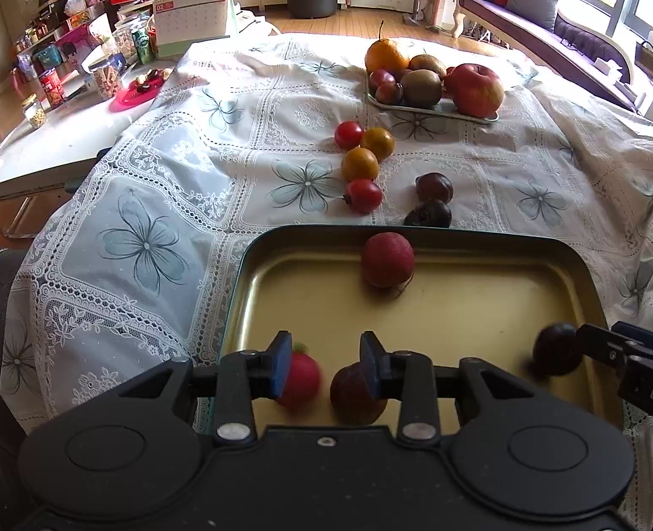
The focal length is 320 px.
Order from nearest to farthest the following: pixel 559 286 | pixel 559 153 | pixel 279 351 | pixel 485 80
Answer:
pixel 279 351, pixel 559 286, pixel 485 80, pixel 559 153

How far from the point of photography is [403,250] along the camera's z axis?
0.23 meters

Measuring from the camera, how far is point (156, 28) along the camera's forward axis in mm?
653

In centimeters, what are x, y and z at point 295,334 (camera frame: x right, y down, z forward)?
(-2.3, 5.1, 23.0)

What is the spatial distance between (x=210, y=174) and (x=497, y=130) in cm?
36.5

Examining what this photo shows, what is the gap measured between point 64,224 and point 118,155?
0.09m

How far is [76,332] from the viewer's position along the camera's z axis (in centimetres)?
14.1

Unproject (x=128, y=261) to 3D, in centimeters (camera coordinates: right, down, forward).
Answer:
(-13.7, -0.3, 18.8)

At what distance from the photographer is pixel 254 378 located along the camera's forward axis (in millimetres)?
97

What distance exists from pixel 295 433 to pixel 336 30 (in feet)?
7.47

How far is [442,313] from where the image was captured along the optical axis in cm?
23.9

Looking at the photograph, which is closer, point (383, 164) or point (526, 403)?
point (526, 403)

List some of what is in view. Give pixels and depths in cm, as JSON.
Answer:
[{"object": "blurred dark plum", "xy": [555, 355], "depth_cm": 17.9}, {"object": "pale plate", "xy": [451, 115], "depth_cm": 35.6}, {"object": "apple", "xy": [475, 90], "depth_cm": 32.0}, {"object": "pink dish", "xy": [135, 92], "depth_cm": 64.6}, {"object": "gold floor", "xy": [472, 294], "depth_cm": 24.7}, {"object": "blurred red fruit", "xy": [303, 380], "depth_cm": 18.3}]

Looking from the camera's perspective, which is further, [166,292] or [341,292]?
[341,292]

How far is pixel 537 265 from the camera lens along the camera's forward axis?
256mm

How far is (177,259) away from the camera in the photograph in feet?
0.78

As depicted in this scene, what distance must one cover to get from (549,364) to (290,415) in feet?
0.63

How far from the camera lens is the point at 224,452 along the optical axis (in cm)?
5.3
